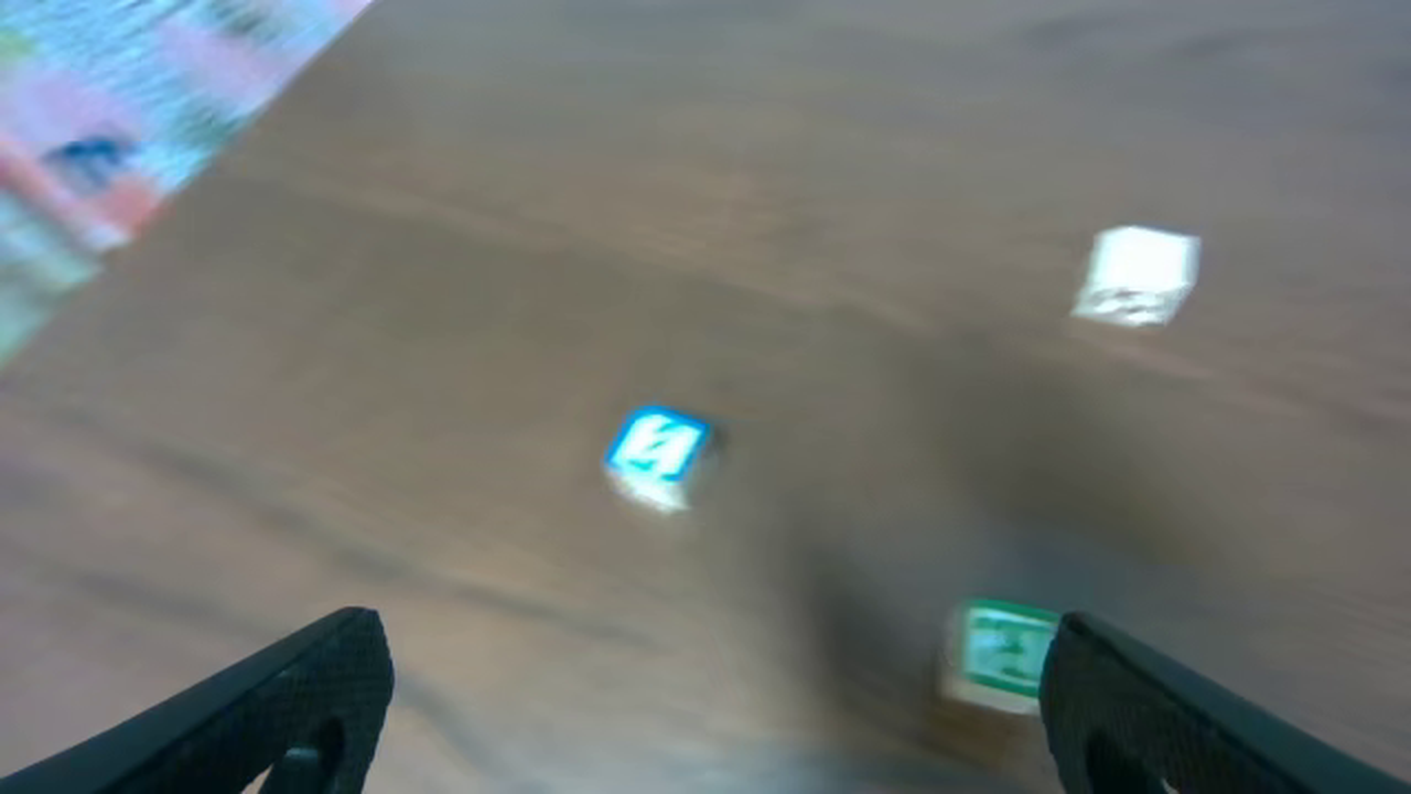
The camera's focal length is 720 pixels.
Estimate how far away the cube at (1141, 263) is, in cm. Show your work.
True span ≈ 4.4 cm
Edge pixels: (1129, 324), (1148, 229)
Span in the image = √((1148 - 1129)² + (324 - 229)²) = 97 px
Depth = focal length × true span / span in the image = 720 × 4.4 / 97 = 32.7 cm
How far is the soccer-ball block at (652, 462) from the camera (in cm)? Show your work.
True span ≈ 4.3 cm
Edge pixels: (639, 501), (671, 411)
Span in the image = √((671 - 639)² + (501 - 411)²) = 96 px
Depth = focal length × true span / span in the image = 720 × 4.3 / 96 = 32.2 cm
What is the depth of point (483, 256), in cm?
41.5
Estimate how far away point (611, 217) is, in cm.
41.8
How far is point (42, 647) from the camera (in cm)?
32.1
